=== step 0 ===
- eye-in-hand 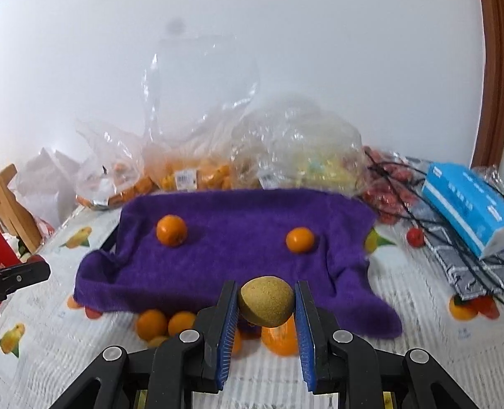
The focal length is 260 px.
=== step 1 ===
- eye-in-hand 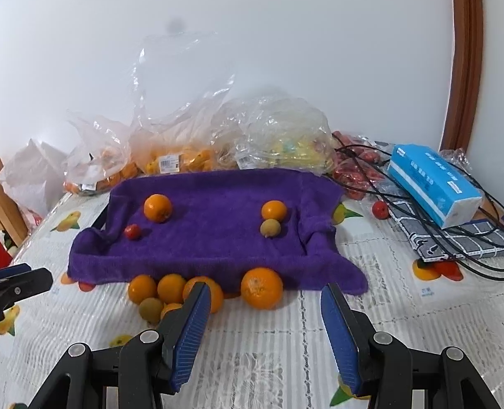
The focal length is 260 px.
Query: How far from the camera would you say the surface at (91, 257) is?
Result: about 27.6 cm
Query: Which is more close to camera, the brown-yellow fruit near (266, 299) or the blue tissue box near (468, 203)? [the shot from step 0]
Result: the brown-yellow fruit
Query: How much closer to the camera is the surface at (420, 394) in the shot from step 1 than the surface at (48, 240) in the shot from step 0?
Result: 27.8 cm
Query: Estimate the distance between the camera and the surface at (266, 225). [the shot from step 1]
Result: about 32.2 cm
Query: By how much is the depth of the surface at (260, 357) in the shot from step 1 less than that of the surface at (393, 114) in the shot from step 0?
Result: 23.6 cm
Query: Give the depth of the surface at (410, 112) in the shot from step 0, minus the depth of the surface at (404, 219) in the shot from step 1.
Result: 11.2 cm
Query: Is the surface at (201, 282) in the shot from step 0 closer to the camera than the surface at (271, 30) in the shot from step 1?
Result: yes
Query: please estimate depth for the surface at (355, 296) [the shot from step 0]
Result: about 20.0 cm
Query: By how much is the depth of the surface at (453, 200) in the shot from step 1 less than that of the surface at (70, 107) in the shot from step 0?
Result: 26.8 cm
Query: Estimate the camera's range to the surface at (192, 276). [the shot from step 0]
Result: about 29.7 cm
